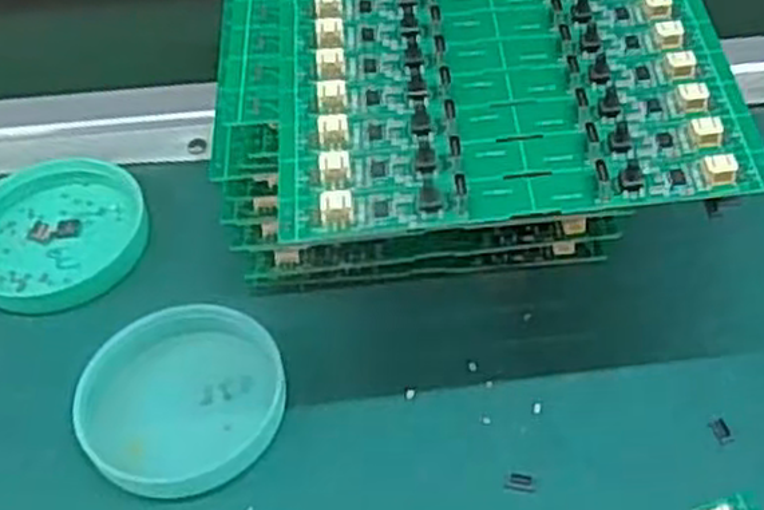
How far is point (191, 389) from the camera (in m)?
0.312
